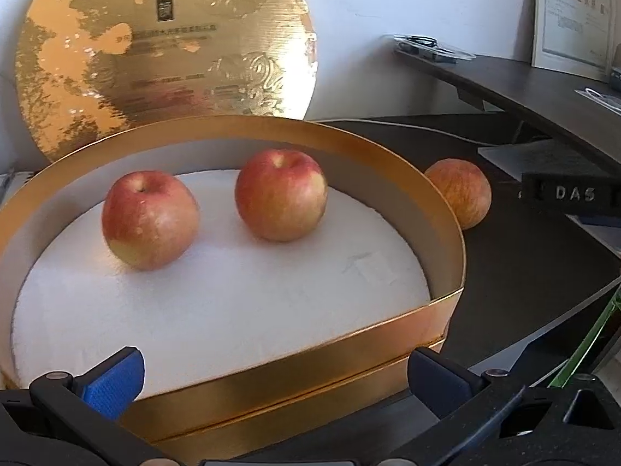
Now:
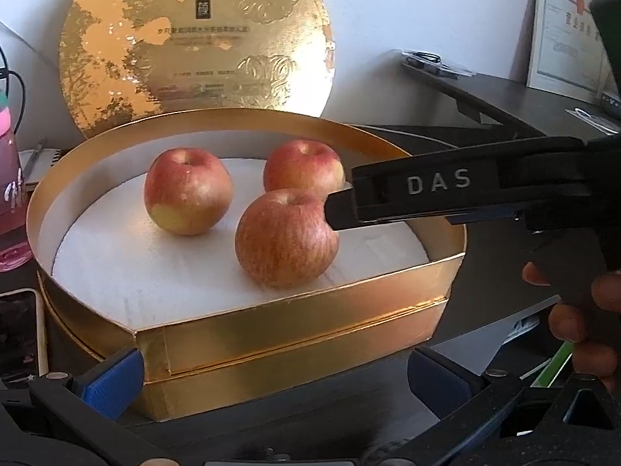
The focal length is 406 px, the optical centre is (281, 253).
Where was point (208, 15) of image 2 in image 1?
[171, 16]
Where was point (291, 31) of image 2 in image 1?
[265, 24]
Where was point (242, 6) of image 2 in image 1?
[208, 2]
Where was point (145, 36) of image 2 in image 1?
[104, 46]
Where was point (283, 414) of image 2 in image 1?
out of view
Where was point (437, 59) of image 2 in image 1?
[433, 42]
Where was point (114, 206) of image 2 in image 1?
[79, 237]
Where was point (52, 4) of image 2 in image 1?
[10, 21]
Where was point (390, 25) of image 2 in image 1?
[378, 9]
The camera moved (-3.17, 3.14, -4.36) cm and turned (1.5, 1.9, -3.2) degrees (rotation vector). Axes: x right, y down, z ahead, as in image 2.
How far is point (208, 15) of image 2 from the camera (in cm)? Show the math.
Same point in image 1: (171, 16)
Lens distortion: too large to triangulate
Depth ≈ 43.5 cm
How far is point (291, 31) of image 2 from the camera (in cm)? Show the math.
Same point in image 1: (265, 24)
Lens distortion: too large to triangulate
Depth ≈ 47.7 cm
